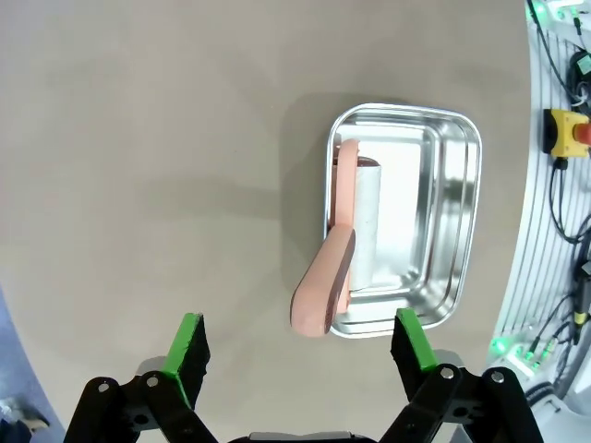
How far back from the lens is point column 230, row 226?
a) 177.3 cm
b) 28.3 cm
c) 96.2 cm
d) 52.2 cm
b
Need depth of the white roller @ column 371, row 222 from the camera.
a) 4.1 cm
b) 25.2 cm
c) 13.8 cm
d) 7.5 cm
b
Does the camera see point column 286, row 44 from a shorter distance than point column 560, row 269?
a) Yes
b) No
a
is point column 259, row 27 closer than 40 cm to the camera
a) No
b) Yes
b
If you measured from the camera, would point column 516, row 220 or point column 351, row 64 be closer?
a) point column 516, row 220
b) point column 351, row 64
b
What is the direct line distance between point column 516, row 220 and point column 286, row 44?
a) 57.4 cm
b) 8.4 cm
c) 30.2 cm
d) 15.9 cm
c
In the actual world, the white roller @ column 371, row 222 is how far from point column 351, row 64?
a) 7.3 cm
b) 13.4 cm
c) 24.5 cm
b
